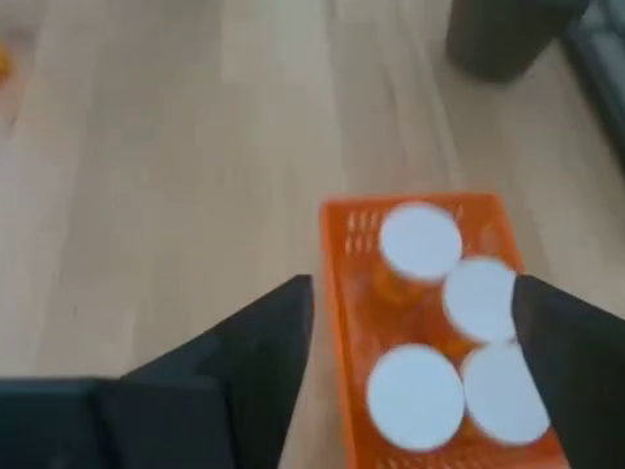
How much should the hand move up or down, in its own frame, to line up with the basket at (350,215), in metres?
0.023m down.
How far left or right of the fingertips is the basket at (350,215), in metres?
0.022m left.
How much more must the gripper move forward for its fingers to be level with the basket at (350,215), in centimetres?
About 14.5cm.
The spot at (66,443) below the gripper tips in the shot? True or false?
True.
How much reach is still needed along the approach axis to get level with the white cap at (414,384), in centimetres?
About 5.8cm.
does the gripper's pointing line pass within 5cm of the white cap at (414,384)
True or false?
False.
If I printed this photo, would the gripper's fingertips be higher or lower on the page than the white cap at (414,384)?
Higher.
